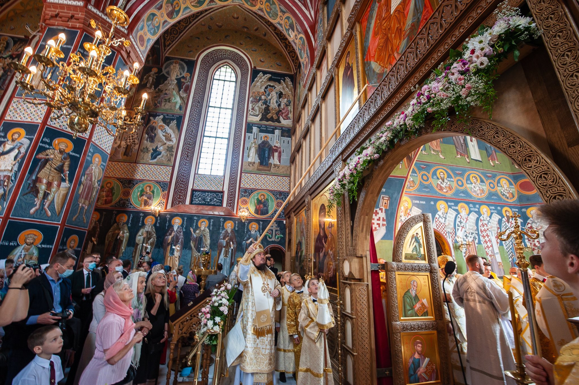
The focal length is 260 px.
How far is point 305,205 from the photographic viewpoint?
7762 mm

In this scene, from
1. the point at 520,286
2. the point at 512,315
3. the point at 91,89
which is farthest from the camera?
the point at 91,89

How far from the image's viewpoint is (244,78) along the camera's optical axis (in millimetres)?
14312

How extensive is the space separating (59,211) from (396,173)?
9211 mm

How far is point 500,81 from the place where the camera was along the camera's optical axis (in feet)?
6.54

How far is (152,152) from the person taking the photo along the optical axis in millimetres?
12062

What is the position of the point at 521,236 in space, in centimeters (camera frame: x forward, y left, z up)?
(169, -151, -29)

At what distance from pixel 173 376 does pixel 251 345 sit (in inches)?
82.2

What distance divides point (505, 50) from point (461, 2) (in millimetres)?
1013

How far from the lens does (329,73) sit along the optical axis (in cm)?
711

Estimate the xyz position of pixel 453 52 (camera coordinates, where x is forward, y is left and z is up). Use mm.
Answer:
(2215, -1405, 1195)

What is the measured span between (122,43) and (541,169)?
11881 millimetres

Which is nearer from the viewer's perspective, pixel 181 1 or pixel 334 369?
pixel 334 369

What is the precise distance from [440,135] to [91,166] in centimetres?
979

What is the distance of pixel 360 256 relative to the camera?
13.9 feet

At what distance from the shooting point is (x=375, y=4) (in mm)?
4723

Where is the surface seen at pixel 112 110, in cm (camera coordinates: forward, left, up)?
(609, 417, 194)

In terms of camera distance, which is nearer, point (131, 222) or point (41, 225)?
point (41, 225)

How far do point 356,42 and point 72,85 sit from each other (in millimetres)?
7149

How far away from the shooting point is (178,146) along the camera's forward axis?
40.7 feet

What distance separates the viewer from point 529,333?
149 inches

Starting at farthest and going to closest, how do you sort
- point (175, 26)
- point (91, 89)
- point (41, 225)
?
1. point (175, 26)
2. point (41, 225)
3. point (91, 89)

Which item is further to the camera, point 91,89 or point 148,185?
point 148,185
